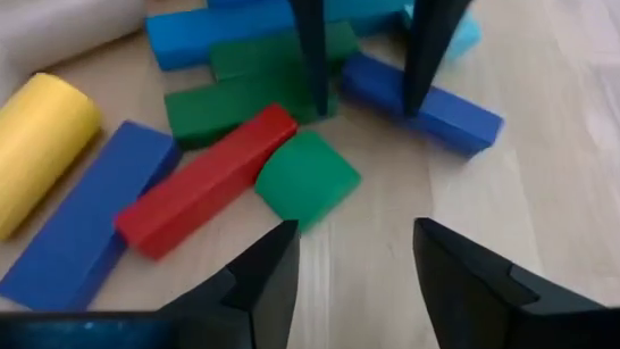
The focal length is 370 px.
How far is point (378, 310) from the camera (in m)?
0.14
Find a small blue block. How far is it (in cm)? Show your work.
Location: (53, 279)
Opposite edges: (63, 200), (125, 248)
Apparent size = √((125 - 63)² + (248 - 200)²) = 78 px
True size ≈ 2.8 cm
Distance from the camera = focal length · true size / apparent size = 370 · 2.8 / 78 = 13.3 cm
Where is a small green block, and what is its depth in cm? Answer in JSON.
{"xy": [208, 109], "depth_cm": 16.0}
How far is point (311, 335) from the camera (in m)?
0.14
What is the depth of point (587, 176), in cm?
18.5
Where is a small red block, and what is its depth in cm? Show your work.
Location: (183, 202)
Opposite edges: (129, 243), (292, 118)
Apparent size = √((292 - 129)² + (243 - 118)²) = 205 px
True size ≈ 7.5 cm
Distance from the camera = focal length · true size / apparent size = 370 · 7.5 / 205 = 13.5 cm
